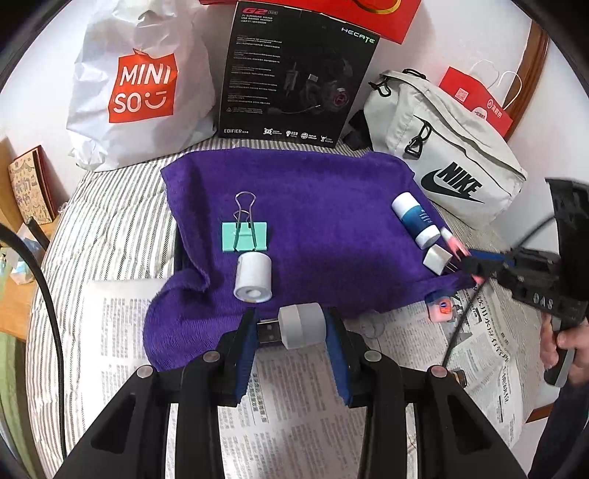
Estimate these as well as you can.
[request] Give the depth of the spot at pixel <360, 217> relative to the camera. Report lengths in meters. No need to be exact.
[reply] Around 0.27 meters
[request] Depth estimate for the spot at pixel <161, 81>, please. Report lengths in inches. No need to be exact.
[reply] Around 6 inches
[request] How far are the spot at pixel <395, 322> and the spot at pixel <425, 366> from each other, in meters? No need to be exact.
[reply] Around 0.06 meters
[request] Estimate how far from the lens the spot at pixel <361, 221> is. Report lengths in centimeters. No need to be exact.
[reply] Around 27 centimeters
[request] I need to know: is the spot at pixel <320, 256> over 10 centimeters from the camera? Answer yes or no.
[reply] Yes
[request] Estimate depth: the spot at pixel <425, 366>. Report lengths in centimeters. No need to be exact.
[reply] Around 18 centimeters
